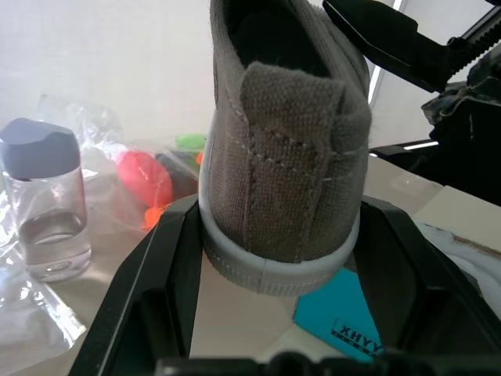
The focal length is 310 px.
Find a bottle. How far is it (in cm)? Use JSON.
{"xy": [39, 152], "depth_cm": 20.1}
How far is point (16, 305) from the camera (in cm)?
27.5
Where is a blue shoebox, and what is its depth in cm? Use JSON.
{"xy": [341, 327], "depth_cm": 26.0}
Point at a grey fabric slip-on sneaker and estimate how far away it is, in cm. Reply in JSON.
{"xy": [284, 166], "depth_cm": 6.2}
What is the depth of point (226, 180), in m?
0.07
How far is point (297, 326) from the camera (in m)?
0.29
